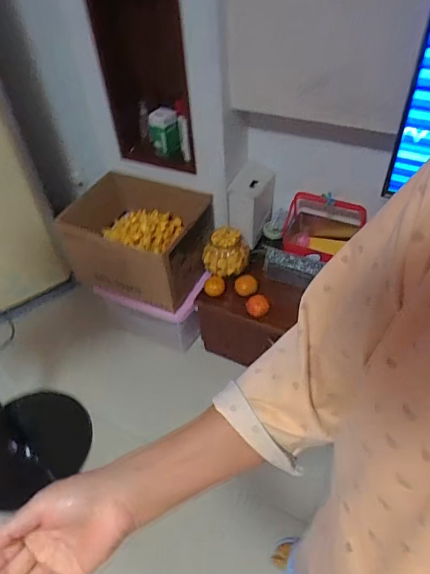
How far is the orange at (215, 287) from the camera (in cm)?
139.5
